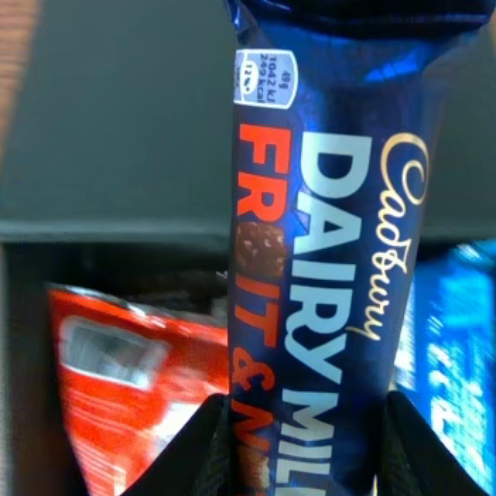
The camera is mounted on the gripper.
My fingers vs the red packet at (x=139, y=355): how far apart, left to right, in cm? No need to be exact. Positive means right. -6
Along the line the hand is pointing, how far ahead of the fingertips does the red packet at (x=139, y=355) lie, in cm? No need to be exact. 7
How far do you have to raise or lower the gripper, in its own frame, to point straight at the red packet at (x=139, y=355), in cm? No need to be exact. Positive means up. -4
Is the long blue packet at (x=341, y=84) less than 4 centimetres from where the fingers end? no
